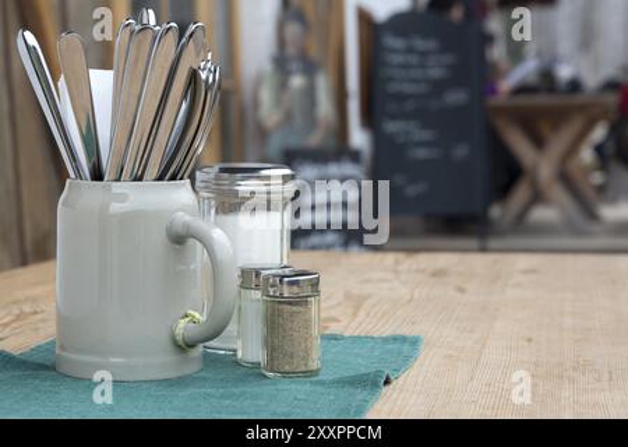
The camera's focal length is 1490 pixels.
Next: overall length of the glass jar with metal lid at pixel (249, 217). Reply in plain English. It's about 5.4 inches long.
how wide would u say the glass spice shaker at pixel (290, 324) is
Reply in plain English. My estimate is 1.4 inches.
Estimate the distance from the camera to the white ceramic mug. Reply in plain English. Looks like 39.3 inches.
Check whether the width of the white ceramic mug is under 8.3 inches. Yes.
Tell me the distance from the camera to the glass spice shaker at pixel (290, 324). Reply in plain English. 39.0 inches, roughly.
